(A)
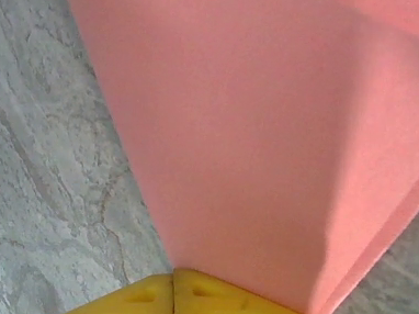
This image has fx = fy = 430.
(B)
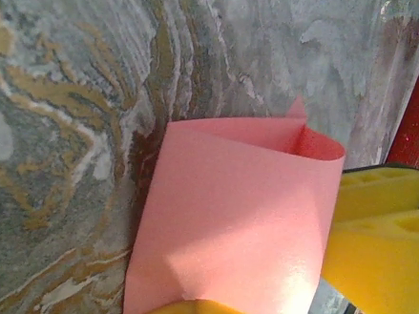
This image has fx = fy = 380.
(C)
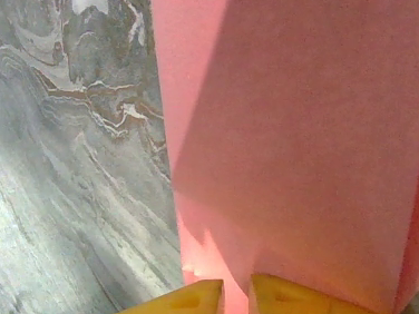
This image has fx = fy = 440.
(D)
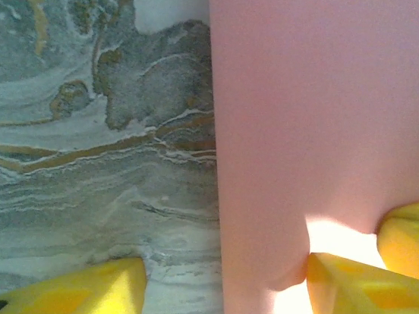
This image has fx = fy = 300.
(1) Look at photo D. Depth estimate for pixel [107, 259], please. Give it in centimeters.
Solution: 8.8 cm
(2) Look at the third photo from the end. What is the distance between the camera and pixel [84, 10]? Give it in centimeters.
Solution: 5.2 cm
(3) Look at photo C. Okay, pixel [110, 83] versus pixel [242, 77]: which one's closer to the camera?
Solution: pixel [242, 77]
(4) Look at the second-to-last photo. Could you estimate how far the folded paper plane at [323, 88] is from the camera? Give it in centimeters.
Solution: 6.6 cm
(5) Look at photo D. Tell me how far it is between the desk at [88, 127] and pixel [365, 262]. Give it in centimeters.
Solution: 11.4 cm
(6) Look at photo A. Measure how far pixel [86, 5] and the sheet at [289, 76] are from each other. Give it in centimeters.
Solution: 5.1 cm
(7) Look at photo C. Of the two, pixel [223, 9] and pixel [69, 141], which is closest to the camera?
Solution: pixel [223, 9]
